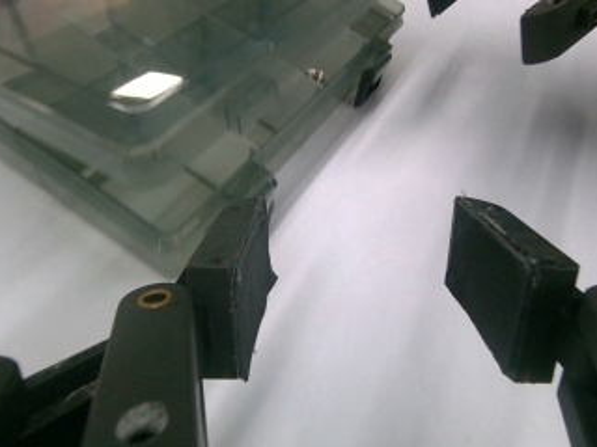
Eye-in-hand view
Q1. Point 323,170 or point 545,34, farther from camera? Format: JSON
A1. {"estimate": "point 323,170"}

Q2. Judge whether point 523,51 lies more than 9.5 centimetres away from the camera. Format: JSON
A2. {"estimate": true}

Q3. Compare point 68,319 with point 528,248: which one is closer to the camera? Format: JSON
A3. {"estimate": "point 528,248"}

